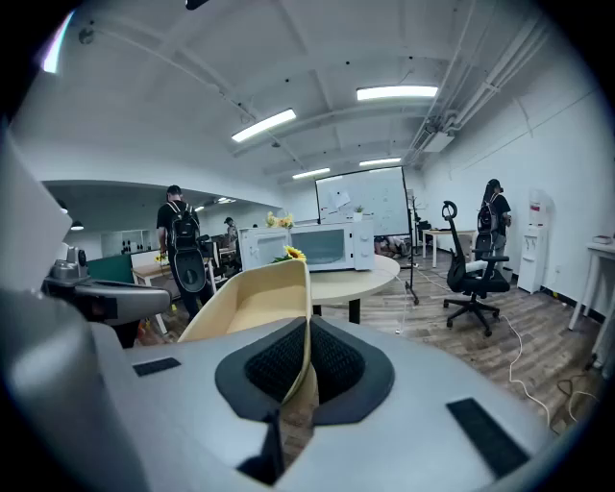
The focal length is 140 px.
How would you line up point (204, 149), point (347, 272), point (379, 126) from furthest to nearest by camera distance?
point (379, 126) → point (204, 149) → point (347, 272)

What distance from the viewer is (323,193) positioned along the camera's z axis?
6.541 ft

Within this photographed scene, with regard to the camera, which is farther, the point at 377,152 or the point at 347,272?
the point at 377,152

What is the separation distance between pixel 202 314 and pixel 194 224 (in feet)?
5.53

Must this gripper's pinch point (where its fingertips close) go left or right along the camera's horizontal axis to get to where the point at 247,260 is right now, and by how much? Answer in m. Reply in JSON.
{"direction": "left", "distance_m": 0.180}

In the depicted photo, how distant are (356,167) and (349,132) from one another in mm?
1549

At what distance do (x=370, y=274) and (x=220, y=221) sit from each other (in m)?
5.52

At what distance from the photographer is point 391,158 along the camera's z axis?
3656mm

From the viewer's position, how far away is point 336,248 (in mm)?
773

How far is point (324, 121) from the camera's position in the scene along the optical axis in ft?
8.86

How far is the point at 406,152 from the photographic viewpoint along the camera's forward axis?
3.46m

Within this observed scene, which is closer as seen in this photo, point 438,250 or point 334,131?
point 334,131

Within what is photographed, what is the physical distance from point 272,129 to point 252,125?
111.5 centimetres

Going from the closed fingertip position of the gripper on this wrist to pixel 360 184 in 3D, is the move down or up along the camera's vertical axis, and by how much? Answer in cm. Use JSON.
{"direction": "up", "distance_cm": 86.1}

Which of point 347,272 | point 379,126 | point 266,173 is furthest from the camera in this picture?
point 266,173

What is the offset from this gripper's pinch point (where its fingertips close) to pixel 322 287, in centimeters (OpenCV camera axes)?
(6.1, 12.1, 46.1)

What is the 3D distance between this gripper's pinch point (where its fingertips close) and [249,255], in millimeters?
357

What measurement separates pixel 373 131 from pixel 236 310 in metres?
4.57

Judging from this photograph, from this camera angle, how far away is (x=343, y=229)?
2.381 feet

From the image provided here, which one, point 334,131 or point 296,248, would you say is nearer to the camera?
point 296,248

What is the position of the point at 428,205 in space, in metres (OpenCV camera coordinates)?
(4.072, -1.346, 4.065)

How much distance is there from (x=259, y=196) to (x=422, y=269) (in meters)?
4.96

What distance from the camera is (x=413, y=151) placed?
129.90 inches

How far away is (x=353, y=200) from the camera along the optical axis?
6.102 feet

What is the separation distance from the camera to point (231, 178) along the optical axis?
341.4 cm

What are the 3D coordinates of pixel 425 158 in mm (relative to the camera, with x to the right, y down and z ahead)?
(3828, -2851, 3604)

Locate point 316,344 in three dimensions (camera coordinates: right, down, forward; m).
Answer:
(0.006, 0.073, 0.094)
